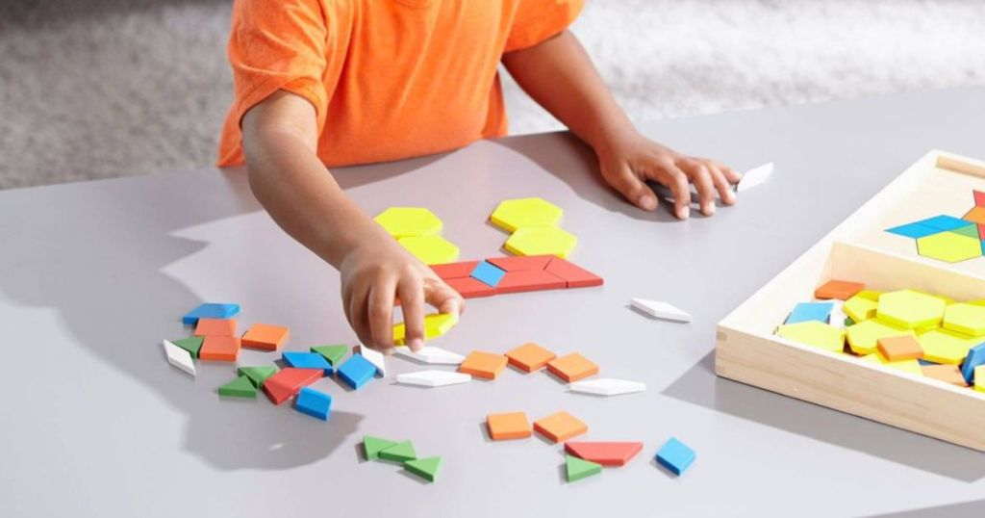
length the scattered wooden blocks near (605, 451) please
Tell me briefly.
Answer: Best guess, 0.05 metres.
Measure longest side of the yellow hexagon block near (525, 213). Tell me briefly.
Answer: I make the yellow hexagon block near (525, 213) about 0.06 metres.
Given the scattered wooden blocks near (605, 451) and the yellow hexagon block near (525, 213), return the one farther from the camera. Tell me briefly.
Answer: The yellow hexagon block is the more distant one.
